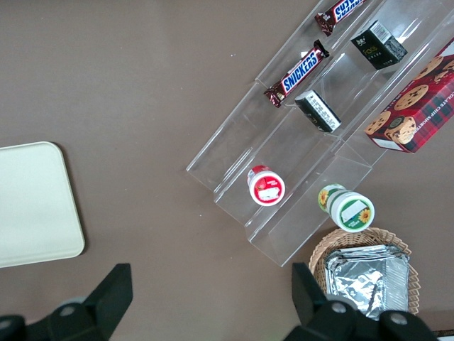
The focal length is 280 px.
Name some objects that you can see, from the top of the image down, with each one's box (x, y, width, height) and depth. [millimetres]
1. clear plastic tiered shelf: [187, 0, 267, 266]; 606 mm
2. chocolate bar: [264, 40, 65, 67]; 504 mm
3. chocolate bar: [295, 90, 46, 43]; 419 mm
4. white bottle red cap: [248, 165, 37, 41]; 398 mm
5. wicker basket: [309, 227, 112, 88]; 635 mm

